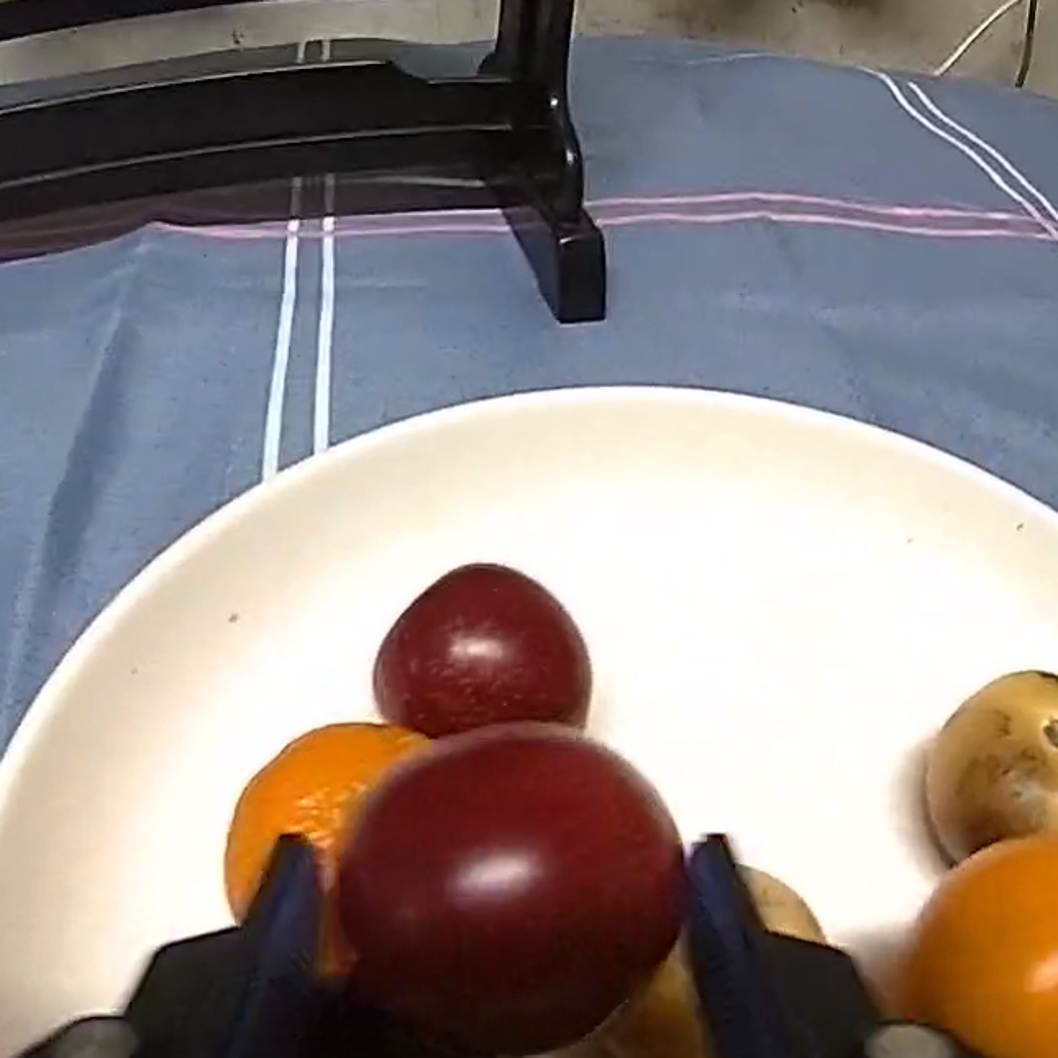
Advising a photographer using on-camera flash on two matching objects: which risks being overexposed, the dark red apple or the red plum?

The dark red apple.

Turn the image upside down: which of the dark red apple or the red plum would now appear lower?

The red plum.

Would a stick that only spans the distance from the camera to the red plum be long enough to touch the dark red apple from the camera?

Yes.

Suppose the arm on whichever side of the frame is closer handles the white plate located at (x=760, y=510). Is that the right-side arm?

Yes.

